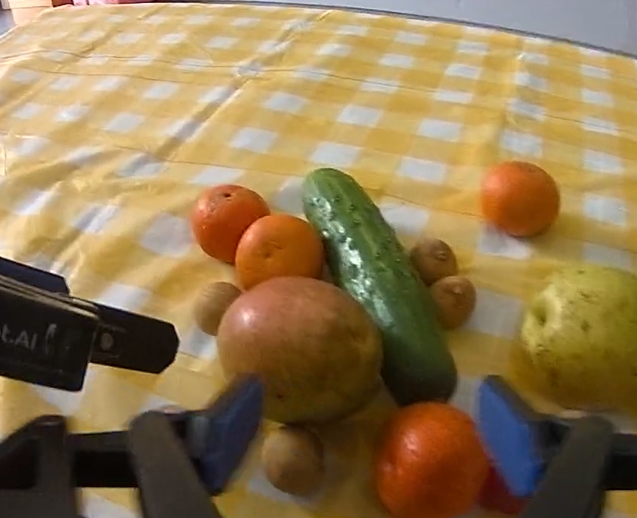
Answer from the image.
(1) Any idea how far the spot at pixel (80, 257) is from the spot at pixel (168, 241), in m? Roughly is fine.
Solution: 0.06 meters
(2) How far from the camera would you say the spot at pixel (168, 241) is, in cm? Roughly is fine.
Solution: 33 centimeters
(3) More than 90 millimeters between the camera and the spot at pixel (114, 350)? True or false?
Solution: true
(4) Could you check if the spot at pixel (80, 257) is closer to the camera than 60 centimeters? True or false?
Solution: true
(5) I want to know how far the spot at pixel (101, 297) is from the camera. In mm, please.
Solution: 297 millimeters
